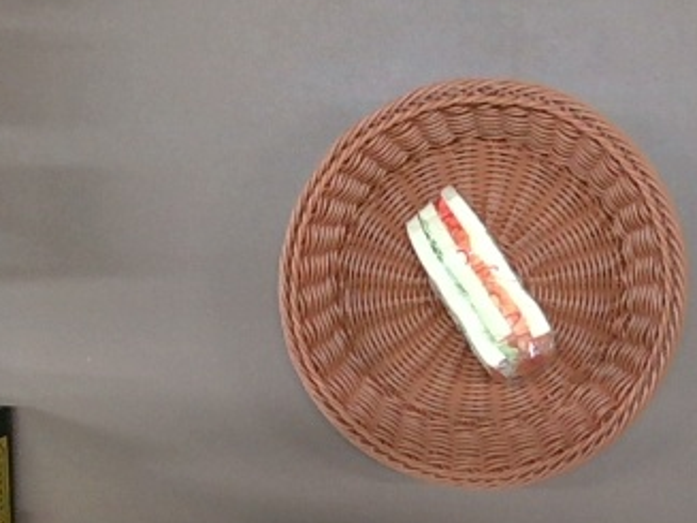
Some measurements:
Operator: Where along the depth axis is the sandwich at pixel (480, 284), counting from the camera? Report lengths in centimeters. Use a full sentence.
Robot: The sandwich at pixel (480, 284) lies at roughly 55.0 centimeters from the camera.
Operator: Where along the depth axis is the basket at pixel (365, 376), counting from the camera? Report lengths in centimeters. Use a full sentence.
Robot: The basket at pixel (365, 376) lies at roughly 65.0 centimeters from the camera.
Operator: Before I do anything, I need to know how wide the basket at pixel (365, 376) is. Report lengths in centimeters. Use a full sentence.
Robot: The breadth of the basket at pixel (365, 376) is about 29.3 centimeters.
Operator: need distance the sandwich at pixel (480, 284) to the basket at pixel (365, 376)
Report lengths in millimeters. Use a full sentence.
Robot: The vector from the sandwich at pixel (480, 284) to the basket at pixel (365, 376) has a length of 144 millimeters.
